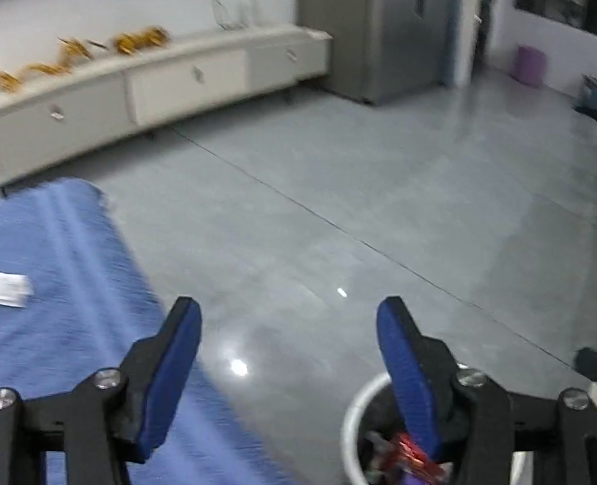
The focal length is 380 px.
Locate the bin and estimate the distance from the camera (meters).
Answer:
(353, 443), 0.414 meters

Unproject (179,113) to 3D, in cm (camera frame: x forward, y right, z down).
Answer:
(153.4, -52.2, -55.5)

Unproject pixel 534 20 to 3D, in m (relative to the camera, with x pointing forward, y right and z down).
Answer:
(2.684, 2.326, -2.073)

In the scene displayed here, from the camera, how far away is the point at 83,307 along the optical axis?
30.0 centimetres

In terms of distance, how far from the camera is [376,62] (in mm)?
1832

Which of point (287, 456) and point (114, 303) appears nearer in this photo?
point (114, 303)

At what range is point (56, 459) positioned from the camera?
194 millimetres

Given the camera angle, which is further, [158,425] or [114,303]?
[114,303]

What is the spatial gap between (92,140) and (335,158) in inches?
39.14

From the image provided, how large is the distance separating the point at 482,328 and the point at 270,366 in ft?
1.746

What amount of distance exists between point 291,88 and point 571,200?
5.561 ft

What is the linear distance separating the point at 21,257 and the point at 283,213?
924 mm

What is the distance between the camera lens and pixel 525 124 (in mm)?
2050

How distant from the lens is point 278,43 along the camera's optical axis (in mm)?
1711

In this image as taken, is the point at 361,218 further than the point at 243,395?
Yes

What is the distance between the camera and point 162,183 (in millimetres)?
1338

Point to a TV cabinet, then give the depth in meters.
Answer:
[147,96], 1.379 meters

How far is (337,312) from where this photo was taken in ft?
3.008

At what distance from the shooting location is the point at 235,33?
1.683 meters
